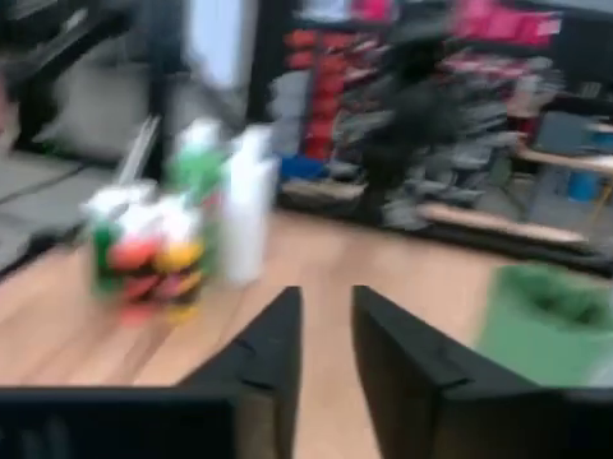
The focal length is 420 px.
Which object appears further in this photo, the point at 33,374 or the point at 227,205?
the point at 227,205

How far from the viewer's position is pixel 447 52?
1.373 ft

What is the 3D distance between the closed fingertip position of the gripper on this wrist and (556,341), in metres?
0.220

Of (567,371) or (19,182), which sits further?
(19,182)

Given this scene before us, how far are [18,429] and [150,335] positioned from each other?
0.352 meters

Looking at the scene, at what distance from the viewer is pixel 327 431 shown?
303 millimetres

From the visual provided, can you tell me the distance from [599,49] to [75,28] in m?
4.485

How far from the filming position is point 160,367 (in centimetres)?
32.8

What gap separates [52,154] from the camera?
0.706m

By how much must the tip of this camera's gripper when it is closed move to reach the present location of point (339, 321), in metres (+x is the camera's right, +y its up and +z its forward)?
(0.028, -0.075, 0.317)

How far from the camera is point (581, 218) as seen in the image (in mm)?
3406

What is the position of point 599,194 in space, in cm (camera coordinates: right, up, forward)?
(247.3, 29.7, 363.2)

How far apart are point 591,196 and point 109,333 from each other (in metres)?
4.181

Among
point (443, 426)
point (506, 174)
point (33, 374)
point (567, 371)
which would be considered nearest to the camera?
point (443, 426)

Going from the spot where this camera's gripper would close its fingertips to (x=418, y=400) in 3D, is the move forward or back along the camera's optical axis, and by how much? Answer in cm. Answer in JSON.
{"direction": "back", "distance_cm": 4.4}

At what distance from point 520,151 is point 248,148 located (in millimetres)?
1915

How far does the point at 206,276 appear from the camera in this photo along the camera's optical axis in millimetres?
454

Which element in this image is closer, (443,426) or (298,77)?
(443,426)

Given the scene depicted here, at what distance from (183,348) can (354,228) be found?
1.189 feet

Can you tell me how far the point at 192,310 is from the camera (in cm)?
39.0

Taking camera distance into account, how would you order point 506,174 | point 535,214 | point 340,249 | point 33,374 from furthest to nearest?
point 506,174, point 535,214, point 340,249, point 33,374

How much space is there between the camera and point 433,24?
41.1 centimetres

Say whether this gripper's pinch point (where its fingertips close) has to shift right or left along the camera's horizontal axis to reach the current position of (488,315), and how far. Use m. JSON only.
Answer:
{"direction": "right", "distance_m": 0.125}

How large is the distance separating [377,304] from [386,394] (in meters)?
0.020

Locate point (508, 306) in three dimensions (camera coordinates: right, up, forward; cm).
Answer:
(13.2, -5.1, 27.9)

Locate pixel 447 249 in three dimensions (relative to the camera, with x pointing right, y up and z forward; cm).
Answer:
(21.0, -3.0, 63.4)

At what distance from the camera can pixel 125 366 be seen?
32.3 cm
